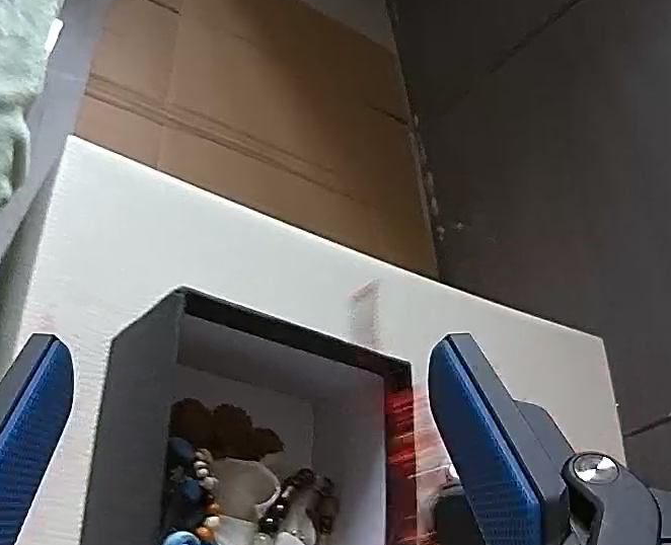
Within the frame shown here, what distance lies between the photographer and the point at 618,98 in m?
0.904

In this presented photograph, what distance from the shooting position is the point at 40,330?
8.18 inches

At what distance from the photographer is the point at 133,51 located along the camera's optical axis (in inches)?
34.98

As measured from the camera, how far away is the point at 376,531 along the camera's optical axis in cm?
22.1

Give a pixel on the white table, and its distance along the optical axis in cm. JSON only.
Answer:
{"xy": [243, 245], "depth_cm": 29.0}

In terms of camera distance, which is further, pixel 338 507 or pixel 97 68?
pixel 97 68

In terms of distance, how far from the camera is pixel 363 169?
3.700 ft

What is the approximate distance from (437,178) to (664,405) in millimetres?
643

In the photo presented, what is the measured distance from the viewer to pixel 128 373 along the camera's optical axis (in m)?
0.199

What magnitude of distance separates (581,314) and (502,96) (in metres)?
0.455

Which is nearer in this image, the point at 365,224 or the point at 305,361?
the point at 305,361

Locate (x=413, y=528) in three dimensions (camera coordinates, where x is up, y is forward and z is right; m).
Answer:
(-0.093, 0.212, 0.030)

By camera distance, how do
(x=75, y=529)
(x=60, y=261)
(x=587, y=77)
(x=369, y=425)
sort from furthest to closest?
(x=587, y=77) → (x=369, y=425) → (x=60, y=261) → (x=75, y=529)

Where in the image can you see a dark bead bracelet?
(306, 493)

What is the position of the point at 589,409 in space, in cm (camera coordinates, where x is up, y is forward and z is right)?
(-10.6, 43.4, 19.0)

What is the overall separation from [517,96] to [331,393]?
3.149 ft

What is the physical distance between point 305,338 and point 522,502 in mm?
144

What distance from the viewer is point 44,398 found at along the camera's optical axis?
0.098 m

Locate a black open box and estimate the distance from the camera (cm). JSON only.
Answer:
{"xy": [132, 488], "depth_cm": 16.7}

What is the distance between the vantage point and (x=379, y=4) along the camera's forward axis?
1470 millimetres
